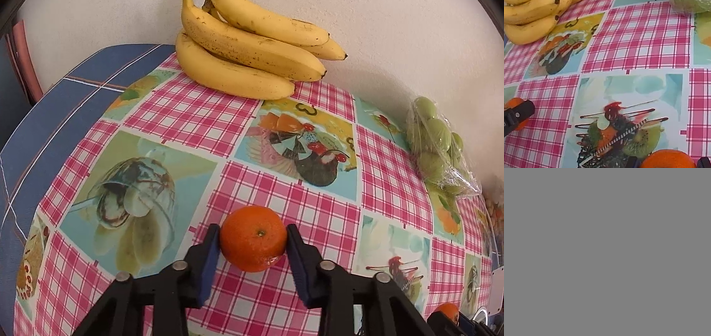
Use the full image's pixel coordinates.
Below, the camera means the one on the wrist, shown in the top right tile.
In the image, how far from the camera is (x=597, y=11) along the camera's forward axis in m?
0.296

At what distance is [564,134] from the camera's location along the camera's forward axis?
19.6cm

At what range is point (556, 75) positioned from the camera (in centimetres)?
24.8

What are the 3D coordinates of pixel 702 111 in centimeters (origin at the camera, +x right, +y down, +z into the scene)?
(7.8, 2.2, 14.2)

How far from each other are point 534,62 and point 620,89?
175 millimetres

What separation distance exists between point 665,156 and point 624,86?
0.099 meters

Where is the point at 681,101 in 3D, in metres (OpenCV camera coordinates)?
(0.063, 0.015, 0.155)

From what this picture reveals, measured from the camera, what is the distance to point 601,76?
0.210 metres

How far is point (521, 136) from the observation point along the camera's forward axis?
0.231 metres

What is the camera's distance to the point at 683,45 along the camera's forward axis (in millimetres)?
184

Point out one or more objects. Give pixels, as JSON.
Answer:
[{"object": "mandarin", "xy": [513, 104]}]

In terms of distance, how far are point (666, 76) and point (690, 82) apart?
0.079 ft

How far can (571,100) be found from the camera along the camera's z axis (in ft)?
0.703

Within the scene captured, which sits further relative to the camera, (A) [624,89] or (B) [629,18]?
(B) [629,18]

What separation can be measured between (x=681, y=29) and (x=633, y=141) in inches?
5.27

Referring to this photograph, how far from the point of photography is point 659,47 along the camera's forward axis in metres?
0.195

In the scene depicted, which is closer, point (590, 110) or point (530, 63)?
point (590, 110)

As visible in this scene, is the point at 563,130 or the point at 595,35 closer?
the point at 563,130
